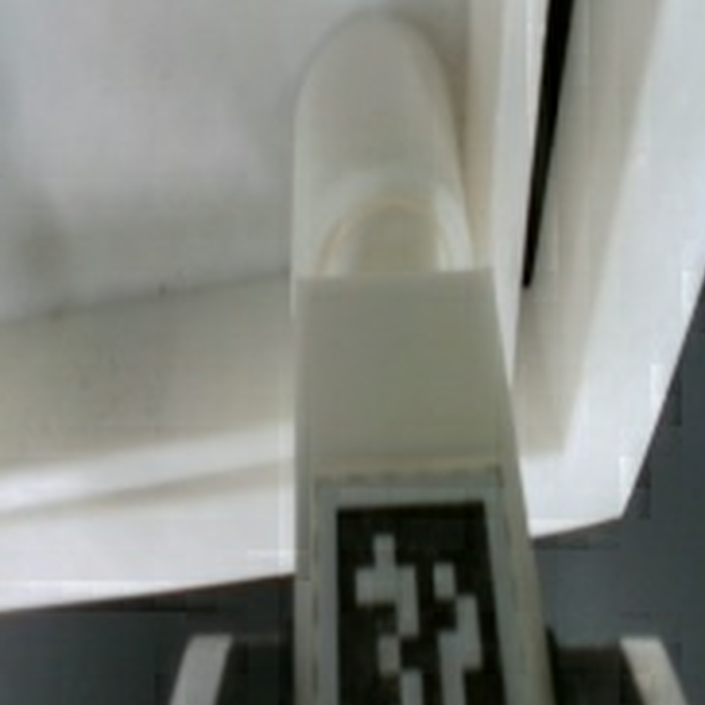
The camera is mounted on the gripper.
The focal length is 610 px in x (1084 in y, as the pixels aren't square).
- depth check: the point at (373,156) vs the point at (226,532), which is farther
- the point at (226,532)
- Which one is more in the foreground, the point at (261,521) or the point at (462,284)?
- the point at (462,284)
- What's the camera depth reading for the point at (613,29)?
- 10.1 cm
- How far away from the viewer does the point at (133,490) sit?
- 13.8 cm
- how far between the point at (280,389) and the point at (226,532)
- 2.4 cm
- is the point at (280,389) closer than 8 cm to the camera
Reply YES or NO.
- NO
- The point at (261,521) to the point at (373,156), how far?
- 6.0 cm
